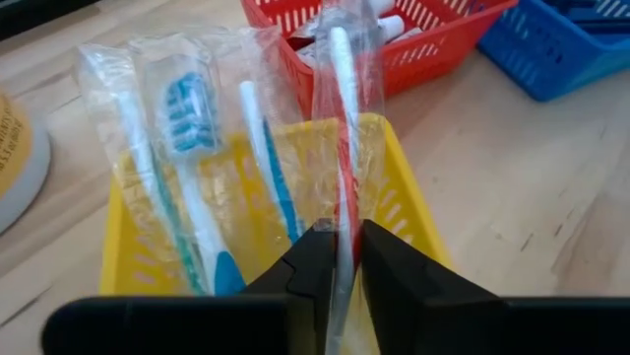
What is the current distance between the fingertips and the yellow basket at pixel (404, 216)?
2.6 centimeters.
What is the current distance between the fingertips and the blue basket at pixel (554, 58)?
19.0 centimeters.
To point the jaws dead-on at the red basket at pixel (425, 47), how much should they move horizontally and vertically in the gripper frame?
Right: 5.3 centimeters / up: 6.5 centimeters.
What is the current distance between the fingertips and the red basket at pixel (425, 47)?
13.4 centimeters.
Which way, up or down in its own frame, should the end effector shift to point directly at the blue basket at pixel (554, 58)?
Up.
